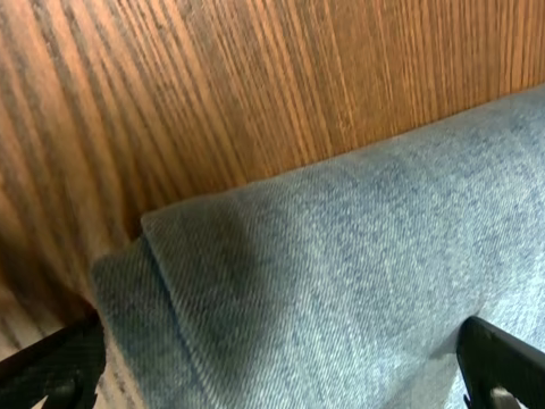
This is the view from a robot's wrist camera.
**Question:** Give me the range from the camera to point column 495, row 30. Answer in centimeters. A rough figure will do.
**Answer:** About 12 cm.

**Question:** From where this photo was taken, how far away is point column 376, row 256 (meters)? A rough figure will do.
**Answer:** The depth is 0.08 m.

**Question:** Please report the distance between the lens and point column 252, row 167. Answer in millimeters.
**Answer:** The depth is 100 mm.

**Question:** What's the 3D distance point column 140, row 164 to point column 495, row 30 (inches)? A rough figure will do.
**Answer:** My estimate is 5 in.

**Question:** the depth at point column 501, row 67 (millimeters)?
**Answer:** The depth is 123 mm.

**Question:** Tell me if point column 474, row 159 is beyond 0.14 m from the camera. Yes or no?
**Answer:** no

